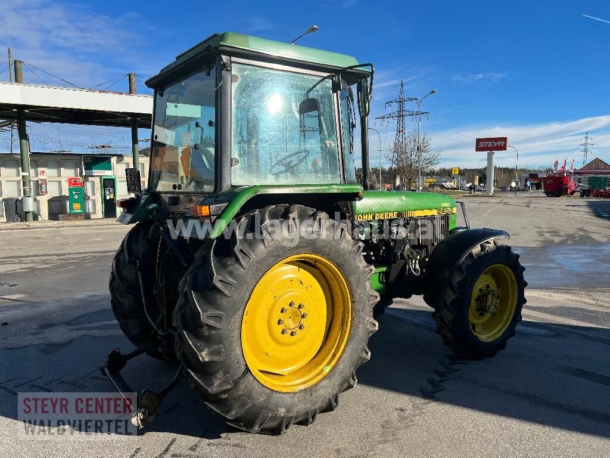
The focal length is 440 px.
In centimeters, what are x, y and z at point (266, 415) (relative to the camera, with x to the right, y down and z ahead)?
(-24, 117, 279)

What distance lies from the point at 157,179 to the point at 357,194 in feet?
5.97

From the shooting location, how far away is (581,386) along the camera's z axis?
11.9ft

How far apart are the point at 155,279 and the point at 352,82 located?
2.39 metres

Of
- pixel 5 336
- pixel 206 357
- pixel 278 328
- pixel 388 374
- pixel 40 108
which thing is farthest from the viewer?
pixel 40 108

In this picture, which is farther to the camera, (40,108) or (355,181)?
(40,108)

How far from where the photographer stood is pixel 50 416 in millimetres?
3221

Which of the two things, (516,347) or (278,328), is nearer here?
(278,328)

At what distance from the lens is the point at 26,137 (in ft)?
62.4

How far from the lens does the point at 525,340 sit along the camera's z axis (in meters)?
4.75

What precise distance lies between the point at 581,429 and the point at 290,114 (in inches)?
120

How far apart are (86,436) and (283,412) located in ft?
4.44

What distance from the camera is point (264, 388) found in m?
2.82

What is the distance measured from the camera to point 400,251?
175 inches

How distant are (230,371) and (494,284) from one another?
10.1ft

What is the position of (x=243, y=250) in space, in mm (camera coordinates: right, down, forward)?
(-376, 130, 2721)

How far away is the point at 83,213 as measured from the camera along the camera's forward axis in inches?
831

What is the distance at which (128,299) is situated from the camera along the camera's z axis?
149 inches

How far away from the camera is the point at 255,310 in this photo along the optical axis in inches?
117

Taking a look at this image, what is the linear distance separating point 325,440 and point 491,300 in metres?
2.34

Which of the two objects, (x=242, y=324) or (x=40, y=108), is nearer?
(x=242, y=324)

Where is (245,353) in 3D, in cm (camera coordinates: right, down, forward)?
(-39, 82, 288)

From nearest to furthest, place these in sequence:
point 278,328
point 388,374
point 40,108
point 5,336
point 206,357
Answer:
1. point 206,357
2. point 278,328
3. point 388,374
4. point 5,336
5. point 40,108
